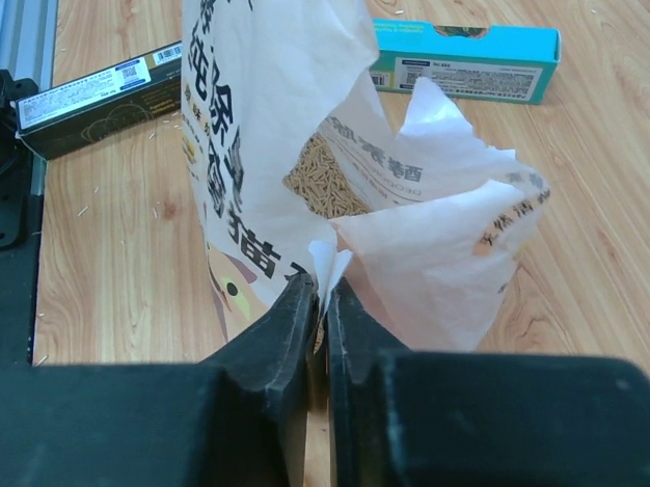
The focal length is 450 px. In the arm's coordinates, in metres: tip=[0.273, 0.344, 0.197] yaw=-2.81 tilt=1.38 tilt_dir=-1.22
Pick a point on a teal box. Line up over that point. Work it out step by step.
Teal box: pixel (485, 63)
Going straight down, the gripper lands at: (327, 387)
Error right in the image: about 0.136 m
Error up in the image: about 0.246 m
Image right, in the arm's axes = (cos(yaw), sin(yaw)) = (cos(-2.81), sin(-2.81)) = (-0.946, -0.326)
Image up, in the arm's axes = (-sin(yaw), cos(yaw)) = (0.326, -0.946)
Move = error right * image right + error up * image up = 0.136 * (-0.946, -0.326) + 0.246 * (0.326, -0.946) = (-0.048, -0.277) m
Goal = tip + move = (0.273, 0.344) + (-0.048, -0.277) = (0.225, 0.067) m
Distance to move = sqrt((-0.048)^2 + (-0.277)^2) = 0.281 m
Lined up already (within 0.02 m)? 0.281 >= 0.02, so no
